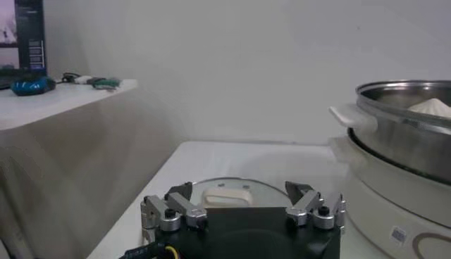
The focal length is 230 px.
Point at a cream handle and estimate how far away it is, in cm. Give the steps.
Pixel: (218, 197)
Opposite edges: (201, 197), (251, 196)
Span in the image = sqrt((251 - 201)^2 + (197 - 196)^2) = 50 px
Real span: about 8.2 cm
Depth = focal length * real span / span in the image = 230 * 8.2 / 50 = 37.7 cm
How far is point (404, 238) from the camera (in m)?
0.296
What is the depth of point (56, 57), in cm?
73.4
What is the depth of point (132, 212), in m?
0.443
